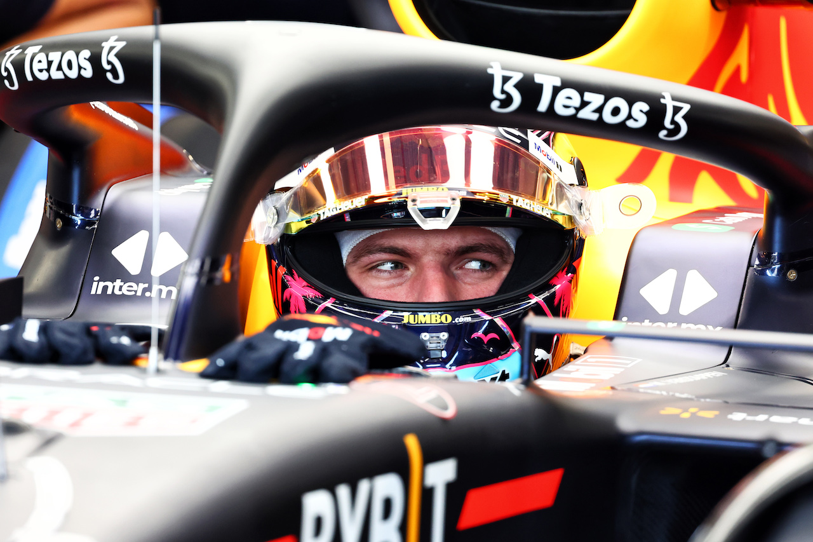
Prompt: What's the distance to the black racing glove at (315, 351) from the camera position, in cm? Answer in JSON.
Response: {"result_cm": 82.4}

